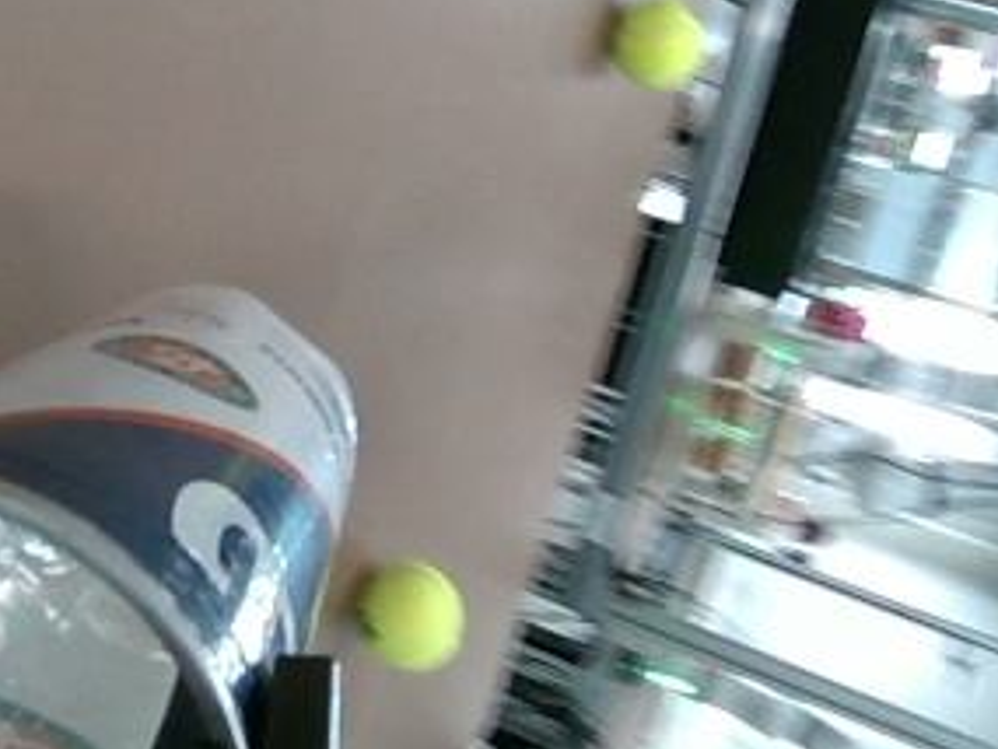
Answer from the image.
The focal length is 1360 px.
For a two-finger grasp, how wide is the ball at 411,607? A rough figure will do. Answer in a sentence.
To fit around the ball at 411,607, the fingers should spread 0.07 m.

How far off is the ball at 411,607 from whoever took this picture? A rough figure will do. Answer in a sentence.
The z-distance from the camera to the ball at 411,607 is 0.86 m.

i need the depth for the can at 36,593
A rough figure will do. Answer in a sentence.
Measured from the camera, the can at 36,593 is 0.22 m away.

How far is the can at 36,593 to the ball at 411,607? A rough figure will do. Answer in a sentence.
The vector from the can at 36,593 to the ball at 411,607 has a length of 0.67 m.

